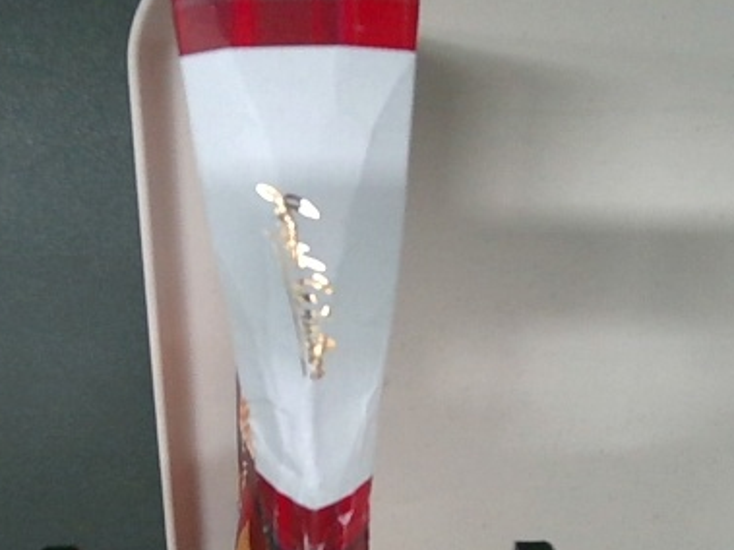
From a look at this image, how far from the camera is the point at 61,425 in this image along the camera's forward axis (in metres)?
0.236

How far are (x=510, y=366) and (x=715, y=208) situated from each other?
78mm

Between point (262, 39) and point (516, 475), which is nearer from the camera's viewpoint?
point (262, 39)

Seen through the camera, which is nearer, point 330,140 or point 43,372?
point 330,140

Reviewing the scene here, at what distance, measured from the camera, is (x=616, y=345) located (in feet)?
0.770

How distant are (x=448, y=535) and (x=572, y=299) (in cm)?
8.6

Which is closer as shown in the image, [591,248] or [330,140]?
[330,140]

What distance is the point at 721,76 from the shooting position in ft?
0.734

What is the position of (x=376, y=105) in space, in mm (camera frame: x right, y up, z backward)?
(1, 25, -114)

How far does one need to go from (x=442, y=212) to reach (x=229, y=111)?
0.396 ft

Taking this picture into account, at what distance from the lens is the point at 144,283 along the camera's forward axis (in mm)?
230

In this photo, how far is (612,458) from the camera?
0.788 feet

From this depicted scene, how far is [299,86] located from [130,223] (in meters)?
0.131

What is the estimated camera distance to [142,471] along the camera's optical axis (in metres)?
0.240

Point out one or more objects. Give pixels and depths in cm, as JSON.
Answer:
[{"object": "red cookie box", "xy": [305, 225], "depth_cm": 11.5}, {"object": "off-white tray", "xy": [692, 322], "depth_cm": 23.4}]

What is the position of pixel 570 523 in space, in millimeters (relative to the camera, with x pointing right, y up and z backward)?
(66, -81, -243)

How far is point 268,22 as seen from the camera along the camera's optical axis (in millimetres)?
111

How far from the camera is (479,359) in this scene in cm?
23.4
